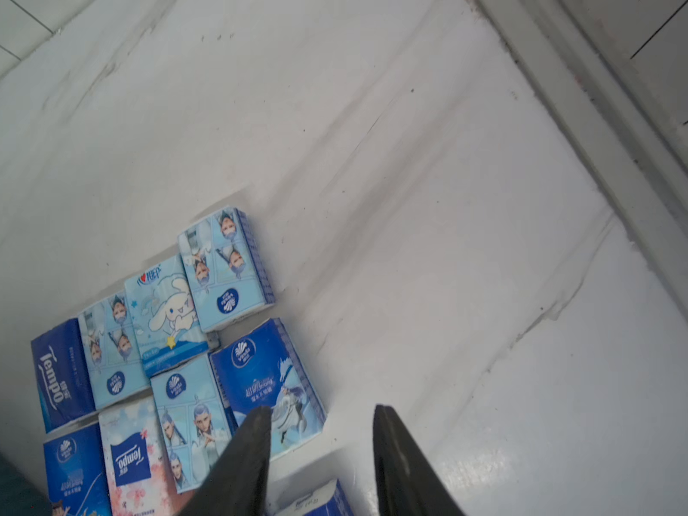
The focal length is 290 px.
Let me know the depth of point x=478, y=150. (in cm) Return JSON.

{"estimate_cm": 20.9}

distance from camera to point x=448, y=398? (in cm) Return JSON.

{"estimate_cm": 19.2}

Tell me how far into the scene point x=638, y=217 sits, measured from the camera. (in cm) Return JSON.

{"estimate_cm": 18.8}

